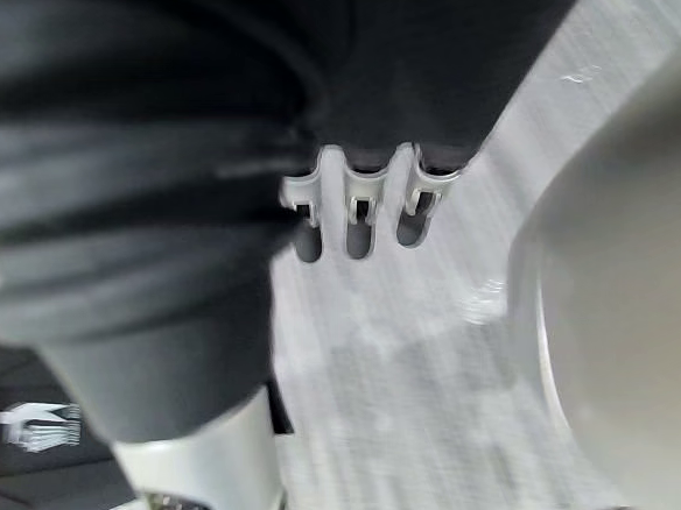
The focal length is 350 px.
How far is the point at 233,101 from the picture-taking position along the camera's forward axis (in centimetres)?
4.7

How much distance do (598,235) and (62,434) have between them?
73.7 centimetres

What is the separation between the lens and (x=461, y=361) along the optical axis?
1.755 ft

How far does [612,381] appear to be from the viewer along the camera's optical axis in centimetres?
13.0

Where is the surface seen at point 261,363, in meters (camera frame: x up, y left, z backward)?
(-0.021, 0.015, -0.066)

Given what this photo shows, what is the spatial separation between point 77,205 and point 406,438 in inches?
23.45

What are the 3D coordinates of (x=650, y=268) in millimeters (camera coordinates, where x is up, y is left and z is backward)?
(-5, -112, -126)

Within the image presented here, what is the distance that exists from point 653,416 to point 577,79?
0.621 meters

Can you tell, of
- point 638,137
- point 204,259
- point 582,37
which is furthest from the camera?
point 582,37

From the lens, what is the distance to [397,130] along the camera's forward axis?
0.073 m

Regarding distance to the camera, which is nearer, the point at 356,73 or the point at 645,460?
the point at 356,73

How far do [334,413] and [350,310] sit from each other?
184 mm

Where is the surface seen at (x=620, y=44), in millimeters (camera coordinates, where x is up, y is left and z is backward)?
(327, -436, -557)

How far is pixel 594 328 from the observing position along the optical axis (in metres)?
0.137

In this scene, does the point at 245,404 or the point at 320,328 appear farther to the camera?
the point at 320,328

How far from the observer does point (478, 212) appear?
581 millimetres

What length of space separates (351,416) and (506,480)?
24.5 centimetres

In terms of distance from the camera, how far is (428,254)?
0.600 meters

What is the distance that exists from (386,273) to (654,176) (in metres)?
0.501

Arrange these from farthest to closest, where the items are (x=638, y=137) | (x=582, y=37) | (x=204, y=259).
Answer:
1. (x=582, y=37)
2. (x=638, y=137)
3. (x=204, y=259)

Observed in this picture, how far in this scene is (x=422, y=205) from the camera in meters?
0.150

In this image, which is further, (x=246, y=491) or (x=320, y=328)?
(x=320, y=328)

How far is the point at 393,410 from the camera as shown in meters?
0.560
